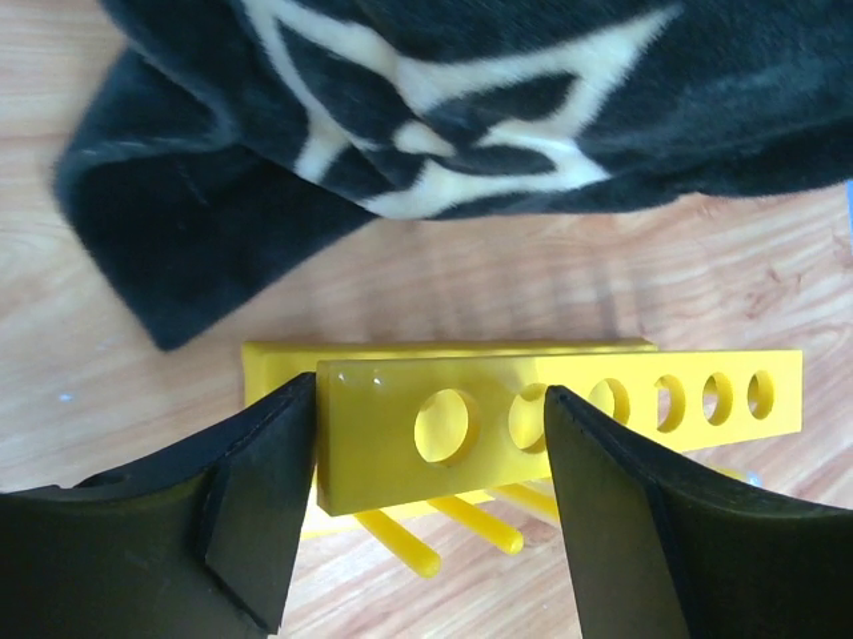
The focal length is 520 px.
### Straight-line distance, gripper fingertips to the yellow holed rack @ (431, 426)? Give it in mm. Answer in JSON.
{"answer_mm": 11}

